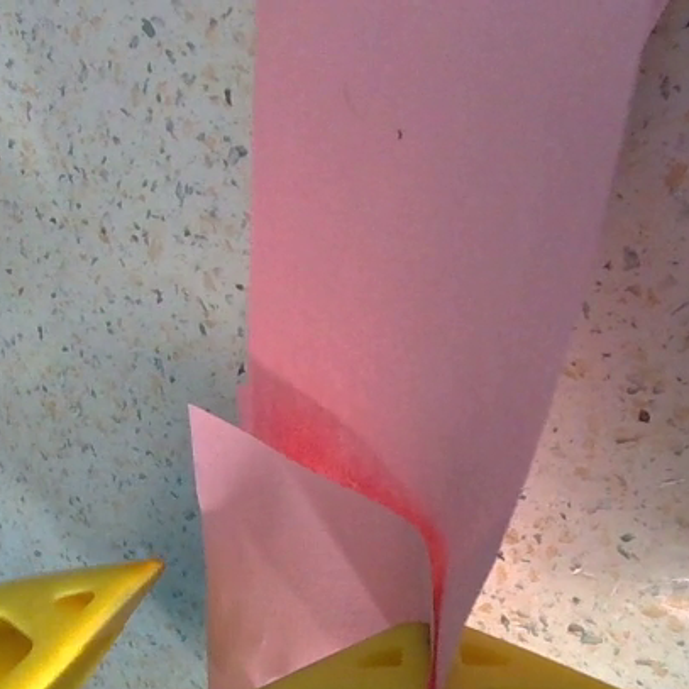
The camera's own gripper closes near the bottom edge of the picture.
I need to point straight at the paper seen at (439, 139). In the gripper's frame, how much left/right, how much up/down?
0.1 centimetres right, then 6.4 centimetres up
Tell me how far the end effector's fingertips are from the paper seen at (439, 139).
8.3 centimetres
